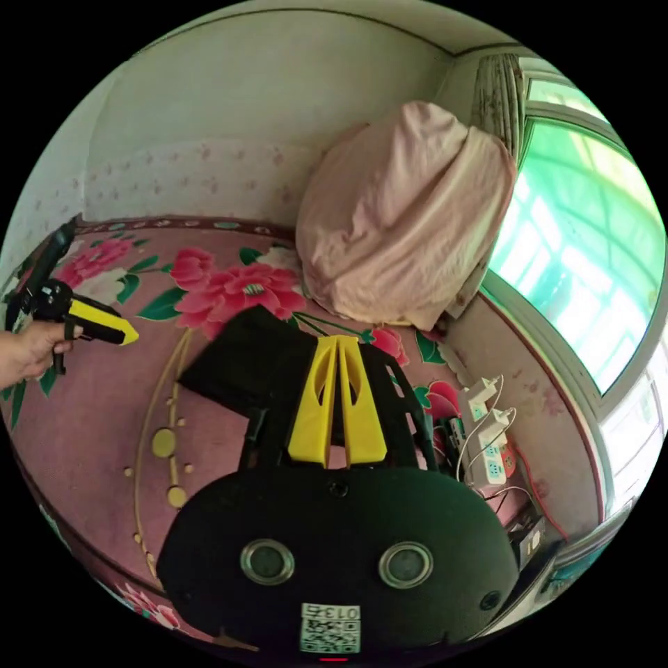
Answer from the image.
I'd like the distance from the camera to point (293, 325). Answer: Its depth is about 56.5 centimetres.
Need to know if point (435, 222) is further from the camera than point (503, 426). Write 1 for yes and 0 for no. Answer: 1
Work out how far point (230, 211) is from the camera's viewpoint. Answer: Around 113.4 centimetres.
